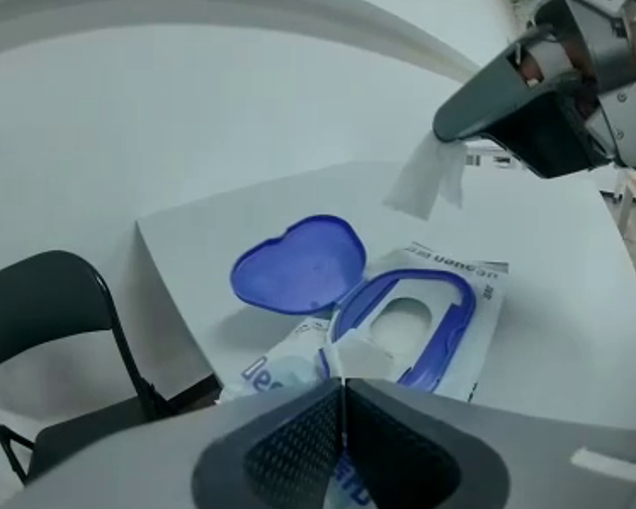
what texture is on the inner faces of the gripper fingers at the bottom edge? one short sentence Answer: They have a dark, fine grid-like dotted texture.
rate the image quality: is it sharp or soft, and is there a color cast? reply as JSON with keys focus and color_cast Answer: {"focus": "soft", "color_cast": "cool bluish-green"}
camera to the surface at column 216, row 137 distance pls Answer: 758 mm
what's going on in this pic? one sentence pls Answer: A robot gripper holds a white wipe above a white table with an opened wipes pack on it, while another gripper sits in the foreground and a black chair stands to the left.
